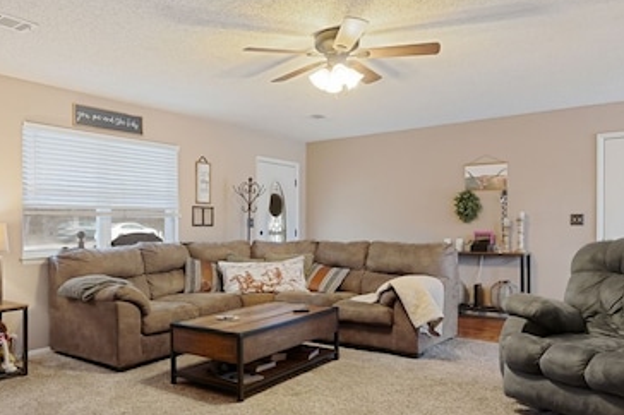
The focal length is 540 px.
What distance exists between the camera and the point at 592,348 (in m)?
3.00

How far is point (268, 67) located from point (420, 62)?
1165mm

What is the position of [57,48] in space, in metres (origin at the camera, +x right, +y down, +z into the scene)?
(-1.77, -1.10, 3.65)

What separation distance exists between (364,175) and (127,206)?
11.3 ft

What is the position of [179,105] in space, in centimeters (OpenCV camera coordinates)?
(-138, -104, 552)

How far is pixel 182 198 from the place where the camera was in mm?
5945

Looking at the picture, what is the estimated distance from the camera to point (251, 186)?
6.93m

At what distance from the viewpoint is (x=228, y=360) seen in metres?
3.33

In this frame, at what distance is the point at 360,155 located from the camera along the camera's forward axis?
7658 mm

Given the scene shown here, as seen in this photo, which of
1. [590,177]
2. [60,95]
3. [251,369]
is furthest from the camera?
[590,177]

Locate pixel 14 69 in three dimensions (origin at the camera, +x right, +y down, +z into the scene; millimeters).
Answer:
(-2345, -1087, 4098)

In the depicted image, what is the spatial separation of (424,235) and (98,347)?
175 inches

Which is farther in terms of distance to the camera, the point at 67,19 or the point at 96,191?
the point at 96,191

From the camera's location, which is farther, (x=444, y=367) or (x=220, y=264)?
(x=220, y=264)

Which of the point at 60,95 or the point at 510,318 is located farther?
the point at 60,95

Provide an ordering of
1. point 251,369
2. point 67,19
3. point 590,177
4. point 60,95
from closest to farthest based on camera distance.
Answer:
point 67,19 < point 251,369 < point 60,95 < point 590,177

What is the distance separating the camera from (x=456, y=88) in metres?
5.15

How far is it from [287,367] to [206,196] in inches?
114

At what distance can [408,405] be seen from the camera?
3.34 meters

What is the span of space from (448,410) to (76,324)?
2846 millimetres

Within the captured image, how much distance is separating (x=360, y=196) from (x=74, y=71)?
4.38 m

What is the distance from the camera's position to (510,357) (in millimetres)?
3208

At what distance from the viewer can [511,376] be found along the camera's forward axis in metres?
3.28
